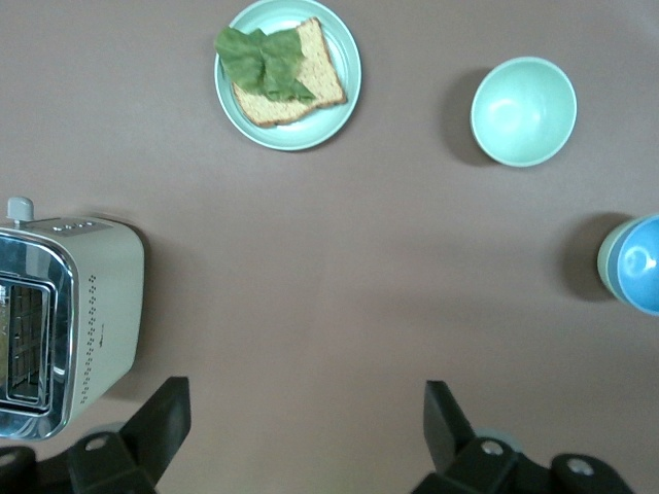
[request] Give a pixel on a dull green bowl, and its distance along the optical axis in m.
[reply] 605,262, 0.55m
[request] i need the depth for the spot at pixel 29,112
A rough figure will do.
[reply] approximately 0.58m
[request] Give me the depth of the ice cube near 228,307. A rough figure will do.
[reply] This photo doesn't show any ice cube.
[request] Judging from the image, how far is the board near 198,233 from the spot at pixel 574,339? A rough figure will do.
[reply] The camera can't see the board from here.
